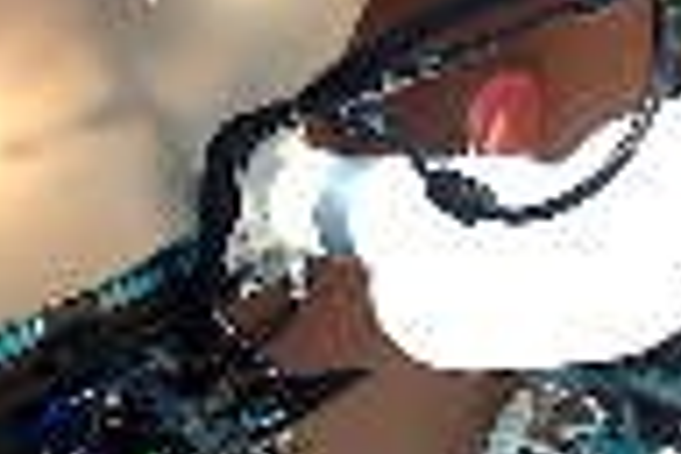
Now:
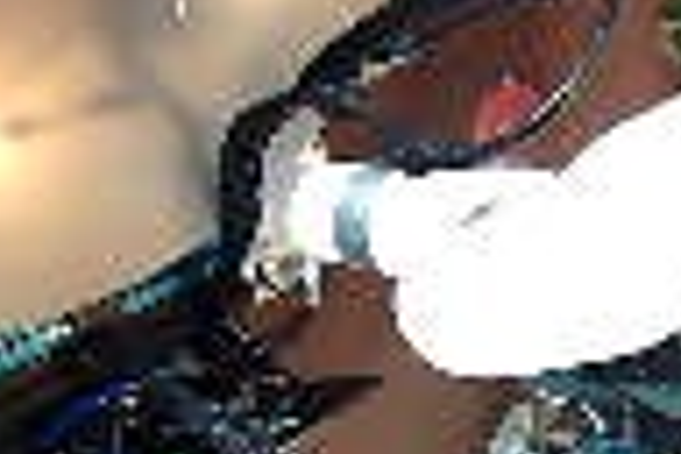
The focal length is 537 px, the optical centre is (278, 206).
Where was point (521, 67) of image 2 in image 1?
[515, 58]
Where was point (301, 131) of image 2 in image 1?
[292, 128]
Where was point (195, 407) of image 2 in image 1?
[170, 403]
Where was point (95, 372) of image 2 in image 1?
[72, 369]
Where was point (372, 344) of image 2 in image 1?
[356, 336]
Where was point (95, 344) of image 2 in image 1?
[73, 340]
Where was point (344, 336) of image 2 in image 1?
[330, 330]
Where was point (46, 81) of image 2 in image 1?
[15, 75]
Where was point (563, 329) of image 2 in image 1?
[548, 322]
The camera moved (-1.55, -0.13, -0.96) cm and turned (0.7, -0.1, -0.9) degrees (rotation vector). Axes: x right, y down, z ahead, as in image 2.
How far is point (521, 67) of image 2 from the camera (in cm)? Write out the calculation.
In image 1: (515, 58)
Lens distortion: too large to triangulate
Estimated depth ≈ 236.4 cm
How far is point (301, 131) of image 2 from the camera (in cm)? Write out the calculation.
In image 1: (292, 128)
Lens distortion: small
Without the rotation = (292, 128) rotated by (-0.7, 0.1, 0.9) degrees = (294, 135)
Shift in x = 294 - 301 = -7 px, too small to triangulate
Estimated depth ≈ 48.7 cm
